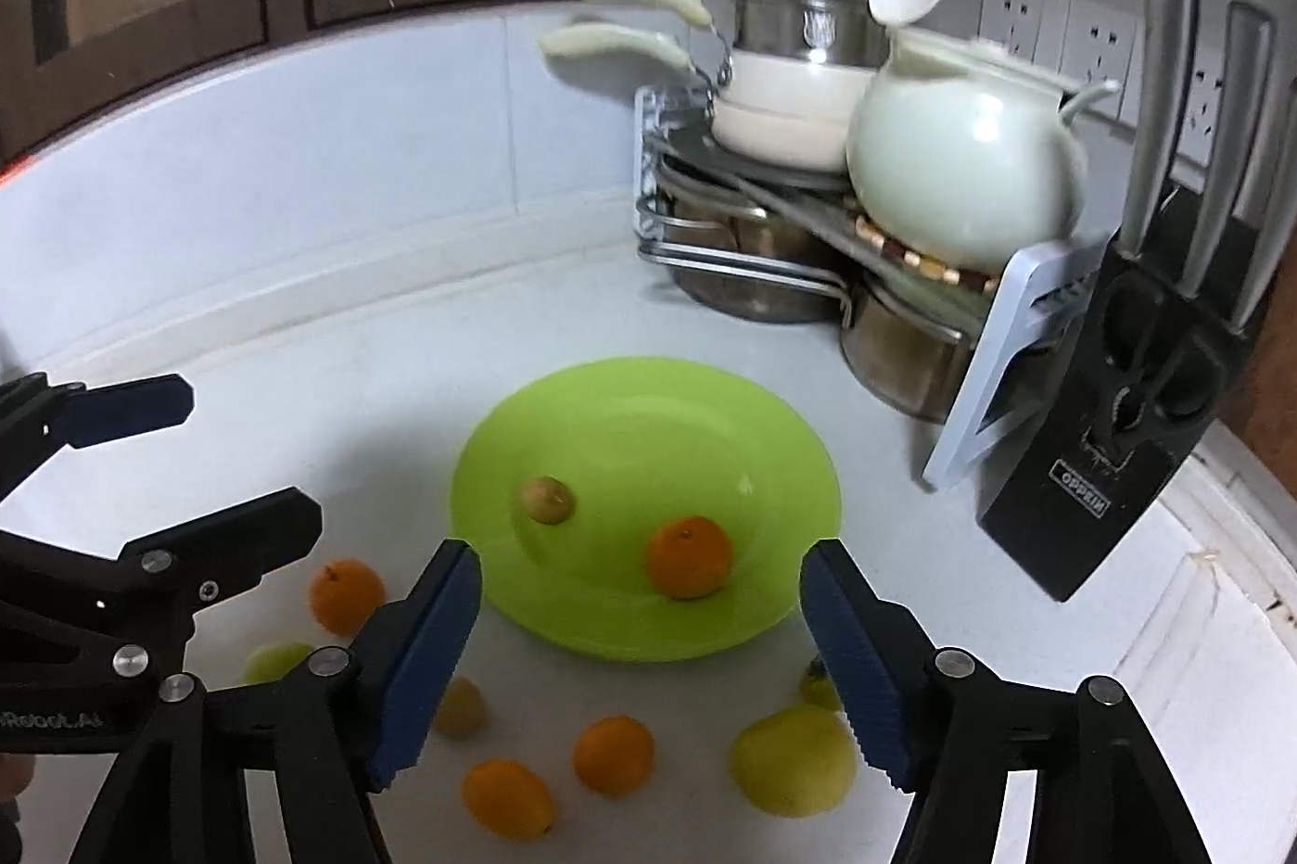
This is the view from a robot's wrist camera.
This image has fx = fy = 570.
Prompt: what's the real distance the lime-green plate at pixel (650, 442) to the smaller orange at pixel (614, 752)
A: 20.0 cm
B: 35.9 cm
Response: A

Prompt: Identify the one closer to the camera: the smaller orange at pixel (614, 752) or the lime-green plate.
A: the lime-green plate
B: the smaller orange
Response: B

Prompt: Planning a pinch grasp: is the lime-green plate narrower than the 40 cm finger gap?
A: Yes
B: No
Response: A

